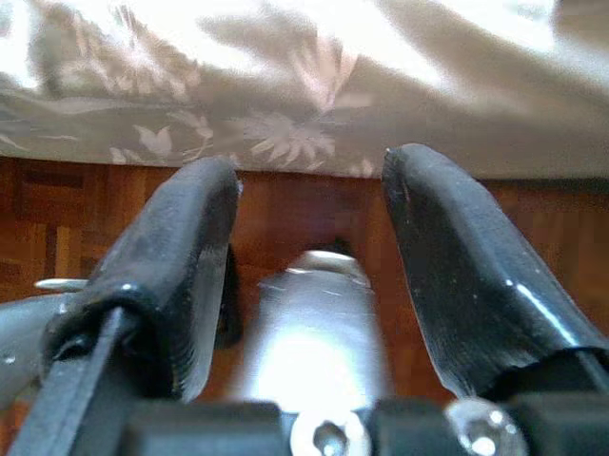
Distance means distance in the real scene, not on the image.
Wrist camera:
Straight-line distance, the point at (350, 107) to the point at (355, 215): 40 cm.
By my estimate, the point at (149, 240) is 6 cm from the camera.
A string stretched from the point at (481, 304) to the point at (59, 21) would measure 32 cm.
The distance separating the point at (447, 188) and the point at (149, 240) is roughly 5 cm.
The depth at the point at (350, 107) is 28 cm.
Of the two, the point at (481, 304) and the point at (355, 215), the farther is the point at (355, 215).
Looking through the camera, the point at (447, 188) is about 7 cm away.
